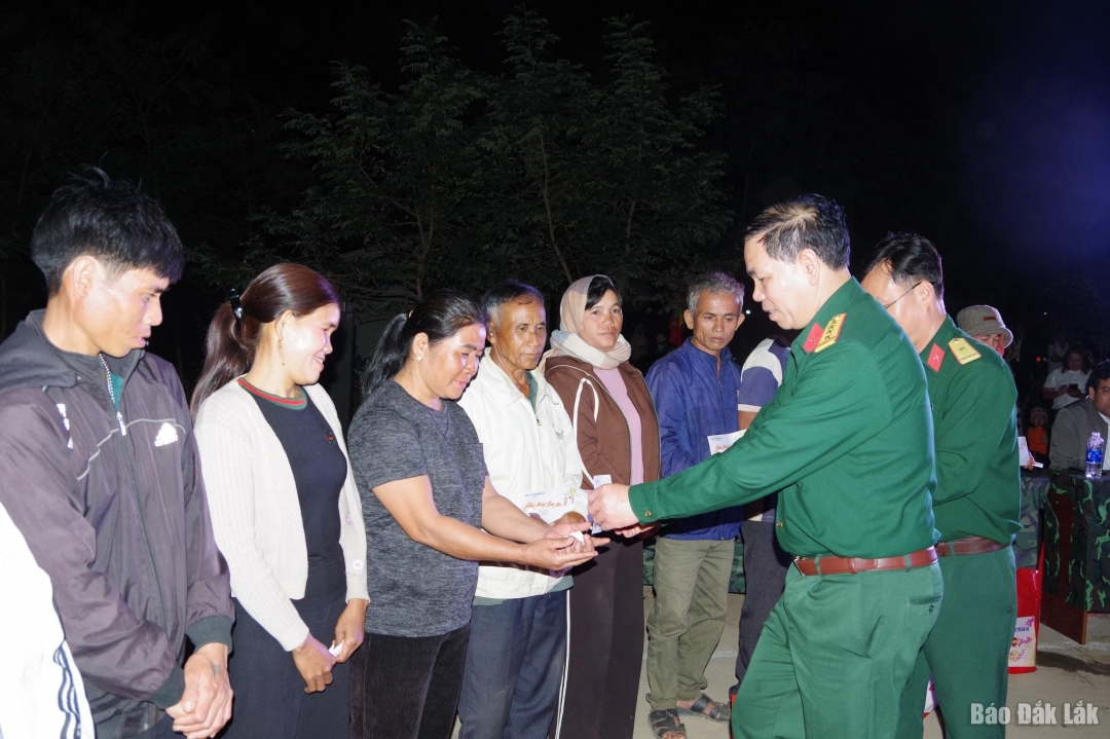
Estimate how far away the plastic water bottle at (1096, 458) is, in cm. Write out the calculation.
Endpoints: (1096, 431), (1092, 478)
Actual size ≈ 32.2 cm
Size in the image = √((1096 − 1092)² + (478 − 431)²) = 47 px
Focal length ≈ 790 px
Depth = focal length × actual size / size in the image = 790 × 32.2 / 47 = 541.2 cm
